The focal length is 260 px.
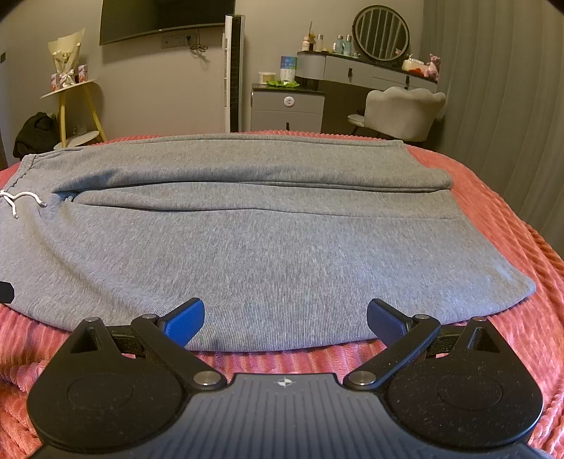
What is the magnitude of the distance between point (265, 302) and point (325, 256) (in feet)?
0.244

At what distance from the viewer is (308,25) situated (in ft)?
4.433

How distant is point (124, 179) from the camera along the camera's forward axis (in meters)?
0.304

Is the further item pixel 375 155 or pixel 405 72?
pixel 405 72

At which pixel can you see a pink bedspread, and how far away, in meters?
(510, 247), 0.290 meters

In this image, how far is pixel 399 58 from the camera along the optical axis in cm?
151.1

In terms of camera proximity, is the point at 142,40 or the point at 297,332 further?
the point at 142,40

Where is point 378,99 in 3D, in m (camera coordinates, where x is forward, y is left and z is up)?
(1.207, -0.500, 0.760)

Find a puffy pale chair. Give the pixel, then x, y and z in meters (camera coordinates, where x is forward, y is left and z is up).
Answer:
[402,113], at (1.199, -0.631, 0.687)

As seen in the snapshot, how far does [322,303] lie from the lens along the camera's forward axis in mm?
197

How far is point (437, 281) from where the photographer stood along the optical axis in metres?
0.222

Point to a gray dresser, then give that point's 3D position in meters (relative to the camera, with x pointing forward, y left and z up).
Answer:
(287, 109), at (1.376, -0.011, 0.749)

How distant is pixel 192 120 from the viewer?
5.776 ft

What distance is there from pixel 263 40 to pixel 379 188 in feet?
5.550

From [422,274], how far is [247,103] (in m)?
1.678

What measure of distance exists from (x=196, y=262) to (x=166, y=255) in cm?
3.2

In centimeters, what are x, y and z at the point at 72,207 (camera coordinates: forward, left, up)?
(26.3, 28.5, 4.3)

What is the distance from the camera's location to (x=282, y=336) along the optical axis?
176 millimetres

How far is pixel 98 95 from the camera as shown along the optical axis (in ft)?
4.775

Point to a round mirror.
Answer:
(381,31)

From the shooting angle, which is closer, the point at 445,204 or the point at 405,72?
the point at 445,204

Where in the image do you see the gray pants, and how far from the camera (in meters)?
(267, 247), 0.241 meters
